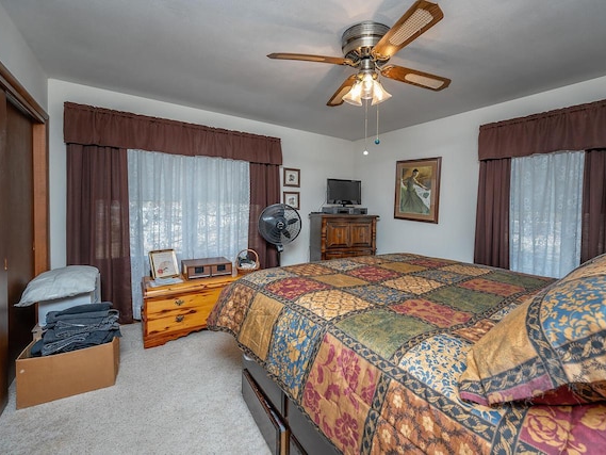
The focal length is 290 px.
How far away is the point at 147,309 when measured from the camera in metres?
2.52

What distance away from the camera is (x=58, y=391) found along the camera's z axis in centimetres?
188

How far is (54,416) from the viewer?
1.73m

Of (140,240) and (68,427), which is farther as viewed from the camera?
(140,240)

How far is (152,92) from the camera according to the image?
292 centimetres

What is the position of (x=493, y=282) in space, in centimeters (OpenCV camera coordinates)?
(111, 32, 162)

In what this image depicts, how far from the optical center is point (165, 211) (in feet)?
10.6

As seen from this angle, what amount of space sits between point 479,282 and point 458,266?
464 mm

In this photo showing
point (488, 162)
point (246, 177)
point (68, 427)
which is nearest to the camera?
point (68, 427)

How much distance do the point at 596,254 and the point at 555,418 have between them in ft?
8.26

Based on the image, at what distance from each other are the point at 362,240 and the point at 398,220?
0.58 meters

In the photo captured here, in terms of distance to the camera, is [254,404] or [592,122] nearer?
[254,404]

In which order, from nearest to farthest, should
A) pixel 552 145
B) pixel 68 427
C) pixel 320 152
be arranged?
1. pixel 68 427
2. pixel 552 145
3. pixel 320 152

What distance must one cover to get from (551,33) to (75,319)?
3594 mm

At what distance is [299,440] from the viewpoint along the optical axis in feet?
4.07

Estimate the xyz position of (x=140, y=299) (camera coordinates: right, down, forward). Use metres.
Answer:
(-1.69, 0.75, 3.10)

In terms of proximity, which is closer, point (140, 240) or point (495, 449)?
point (495, 449)

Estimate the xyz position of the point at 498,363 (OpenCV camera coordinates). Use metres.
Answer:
(0.44, 0.31, 0.62)

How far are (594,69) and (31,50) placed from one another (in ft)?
13.9

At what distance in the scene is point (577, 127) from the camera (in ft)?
7.42

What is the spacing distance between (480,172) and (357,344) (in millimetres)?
2814

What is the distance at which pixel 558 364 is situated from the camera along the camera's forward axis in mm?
529

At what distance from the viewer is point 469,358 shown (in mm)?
722
